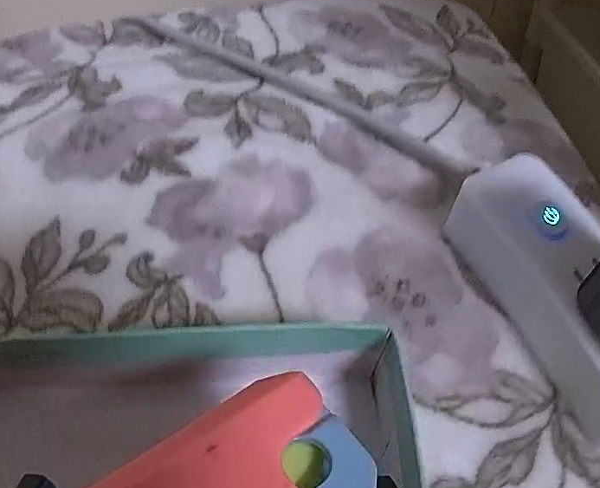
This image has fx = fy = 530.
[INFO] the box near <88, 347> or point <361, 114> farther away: point <361, 114>
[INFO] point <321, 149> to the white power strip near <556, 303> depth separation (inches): 3
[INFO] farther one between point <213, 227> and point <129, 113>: point <129, 113>
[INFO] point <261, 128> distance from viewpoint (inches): 10
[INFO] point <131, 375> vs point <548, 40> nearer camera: point <131, 375>
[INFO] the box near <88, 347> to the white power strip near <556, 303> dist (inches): 6
